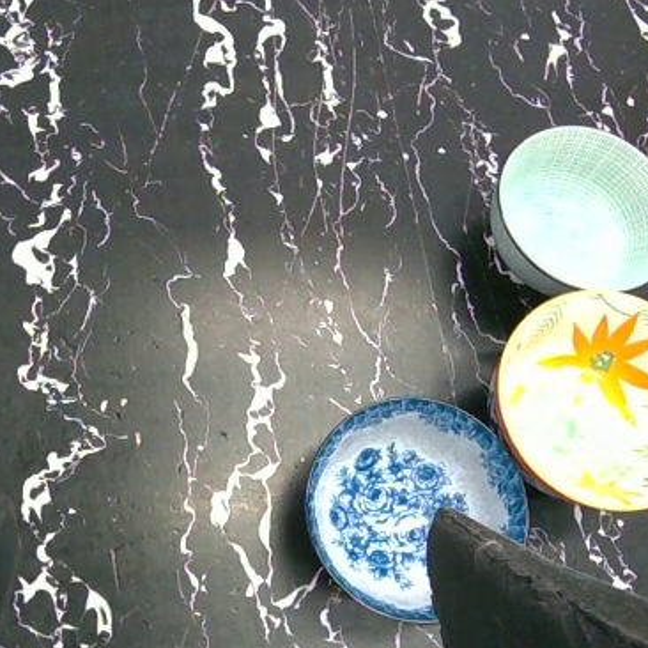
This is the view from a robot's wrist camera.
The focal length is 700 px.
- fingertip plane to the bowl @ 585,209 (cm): 30.8
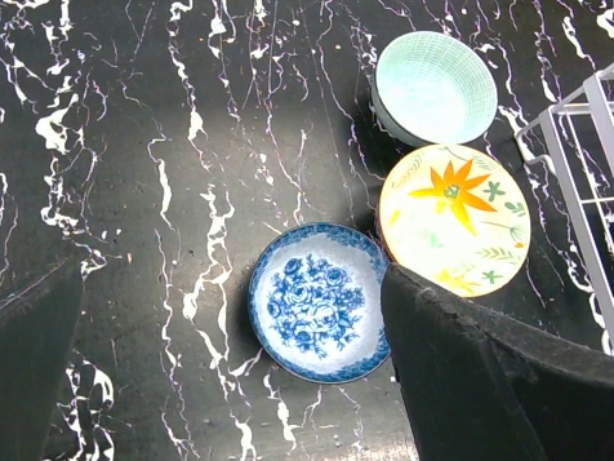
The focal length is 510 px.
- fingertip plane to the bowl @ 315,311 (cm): 11.8
